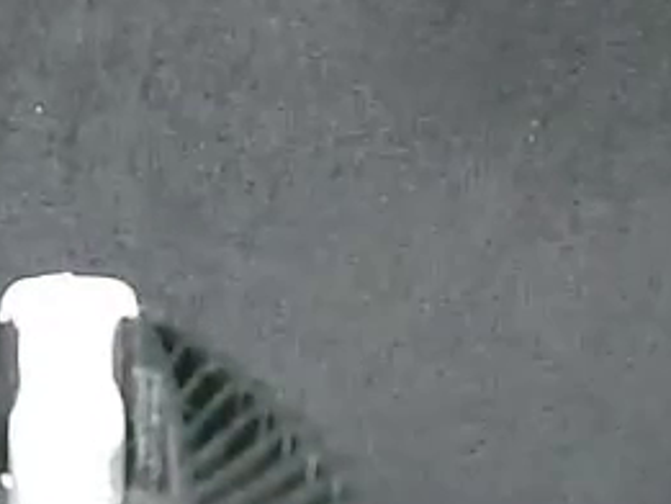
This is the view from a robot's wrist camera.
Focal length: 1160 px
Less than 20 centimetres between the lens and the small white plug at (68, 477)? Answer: yep
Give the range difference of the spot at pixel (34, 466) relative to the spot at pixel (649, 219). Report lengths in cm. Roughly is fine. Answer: around -12 centimetres
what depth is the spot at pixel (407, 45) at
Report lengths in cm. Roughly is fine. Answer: around 22 centimetres
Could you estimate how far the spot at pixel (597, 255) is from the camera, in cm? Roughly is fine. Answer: around 24 centimetres
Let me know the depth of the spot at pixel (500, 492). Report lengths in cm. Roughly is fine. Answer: around 25 centimetres
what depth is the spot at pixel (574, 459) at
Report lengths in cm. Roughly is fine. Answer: around 25 centimetres
